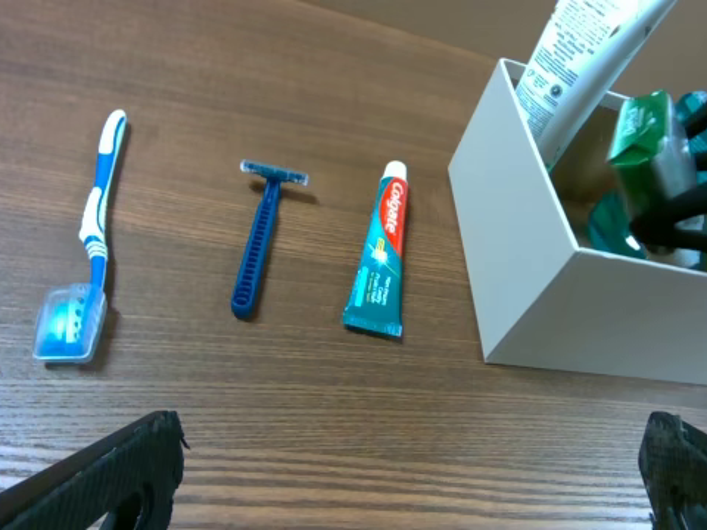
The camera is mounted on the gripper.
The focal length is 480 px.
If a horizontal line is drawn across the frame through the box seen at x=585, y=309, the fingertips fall below it.
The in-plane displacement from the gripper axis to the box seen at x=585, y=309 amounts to 0.09 metres to the right and 0.06 metres down.
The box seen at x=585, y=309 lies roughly 0.18 metres from the fingertips.
